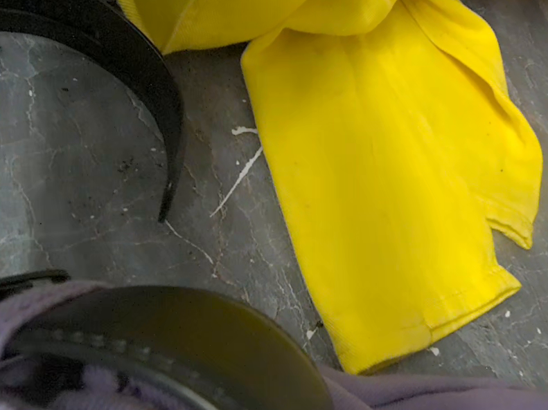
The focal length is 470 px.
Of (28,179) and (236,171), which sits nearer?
(28,179)

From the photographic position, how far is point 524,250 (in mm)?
313

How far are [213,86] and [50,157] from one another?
0.096 metres

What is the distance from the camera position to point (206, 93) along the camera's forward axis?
0.281m

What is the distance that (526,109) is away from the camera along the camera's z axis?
39.8 centimetres

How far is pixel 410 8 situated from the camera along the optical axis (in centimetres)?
38.3

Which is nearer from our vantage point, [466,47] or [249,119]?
[249,119]

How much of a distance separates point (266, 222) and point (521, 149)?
228mm

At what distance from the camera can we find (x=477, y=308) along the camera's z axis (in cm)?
26.9

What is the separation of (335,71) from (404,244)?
0.121m

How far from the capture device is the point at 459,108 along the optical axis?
0.354 meters

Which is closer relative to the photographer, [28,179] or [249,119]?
[28,179]

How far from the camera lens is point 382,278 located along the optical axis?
25.2cm

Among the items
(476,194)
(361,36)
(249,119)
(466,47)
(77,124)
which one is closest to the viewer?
(77,124)

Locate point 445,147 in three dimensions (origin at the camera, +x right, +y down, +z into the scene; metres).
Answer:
(0.125, -0.038, 0.327)

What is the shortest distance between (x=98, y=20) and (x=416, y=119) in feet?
0.675

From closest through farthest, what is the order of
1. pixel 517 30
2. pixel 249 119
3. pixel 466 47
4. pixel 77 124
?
pixel 77 124
pixel 249 119
pixel 466 47
pixel 517 30

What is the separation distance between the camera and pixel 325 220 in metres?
0.259

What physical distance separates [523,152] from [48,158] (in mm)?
323

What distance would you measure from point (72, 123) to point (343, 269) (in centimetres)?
15.0

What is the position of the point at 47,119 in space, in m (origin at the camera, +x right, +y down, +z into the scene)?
(-0.105, -0.037, 0.240)

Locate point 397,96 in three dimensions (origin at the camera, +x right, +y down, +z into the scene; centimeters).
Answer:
(9.1, -7.2, 33.3)

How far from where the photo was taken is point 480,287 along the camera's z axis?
0.273 meters
